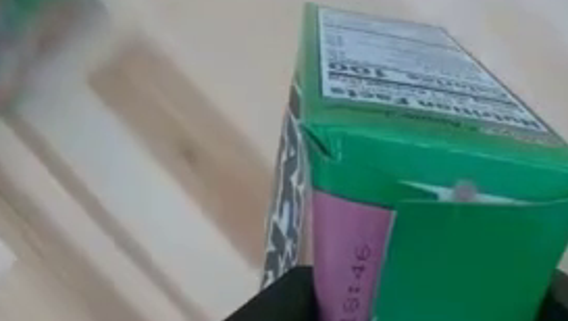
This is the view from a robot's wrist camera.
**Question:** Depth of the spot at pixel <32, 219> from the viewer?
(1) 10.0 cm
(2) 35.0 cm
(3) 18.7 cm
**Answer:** 2

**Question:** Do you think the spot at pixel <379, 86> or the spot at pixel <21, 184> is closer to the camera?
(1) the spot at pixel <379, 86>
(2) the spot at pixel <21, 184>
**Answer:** 1

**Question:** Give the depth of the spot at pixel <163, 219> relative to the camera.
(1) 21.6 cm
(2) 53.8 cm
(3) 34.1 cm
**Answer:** 3

